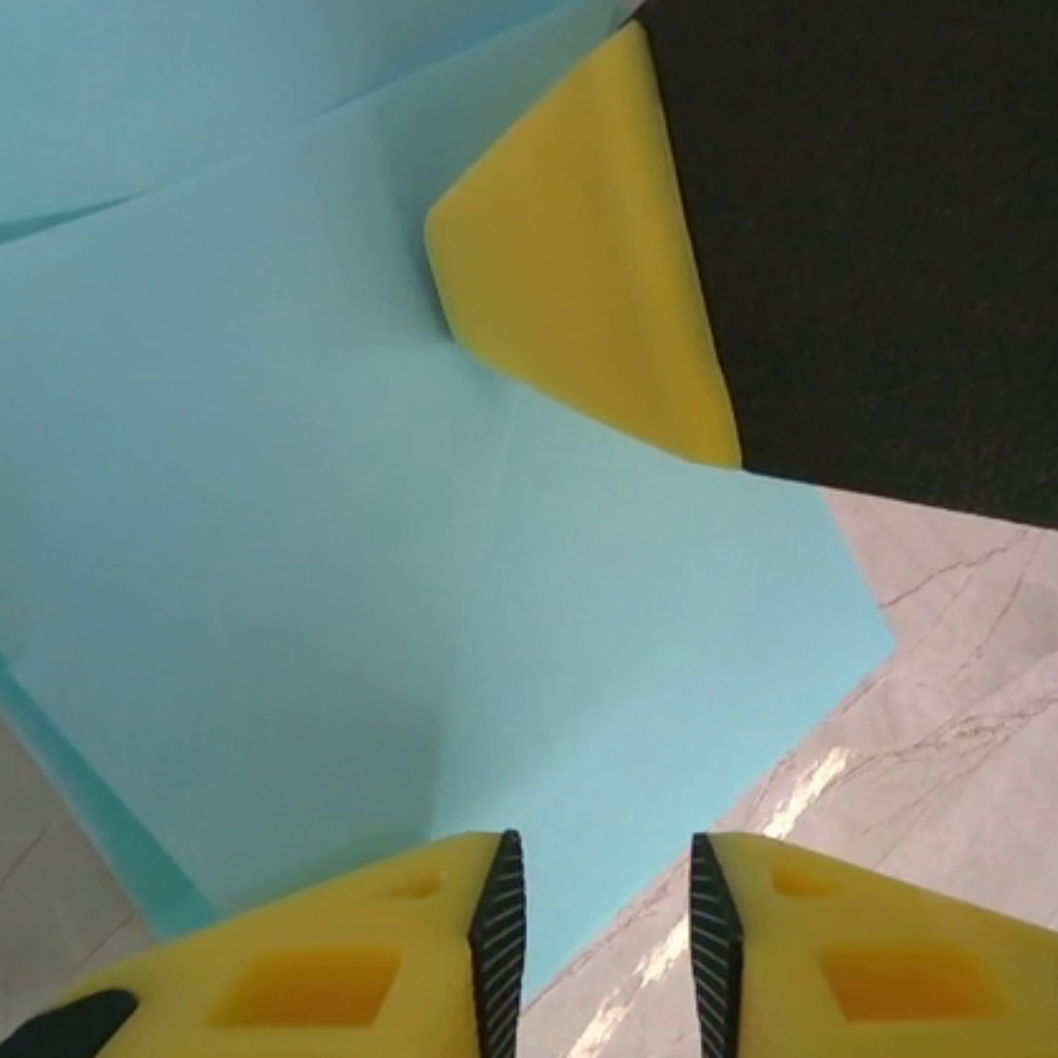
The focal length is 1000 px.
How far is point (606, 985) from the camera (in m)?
0.125
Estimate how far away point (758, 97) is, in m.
0.068
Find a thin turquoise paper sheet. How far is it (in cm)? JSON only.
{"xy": [312, 598], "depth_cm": 10.0}
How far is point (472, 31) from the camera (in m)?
0.107
